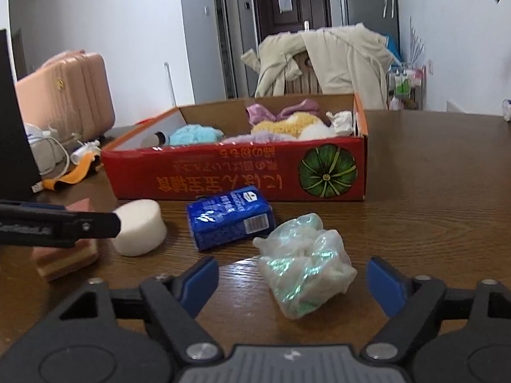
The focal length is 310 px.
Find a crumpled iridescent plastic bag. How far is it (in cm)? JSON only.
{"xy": [307, 262], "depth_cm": 16.1}
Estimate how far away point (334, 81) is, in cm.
105.8
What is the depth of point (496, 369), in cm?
4.2
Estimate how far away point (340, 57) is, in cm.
103.4
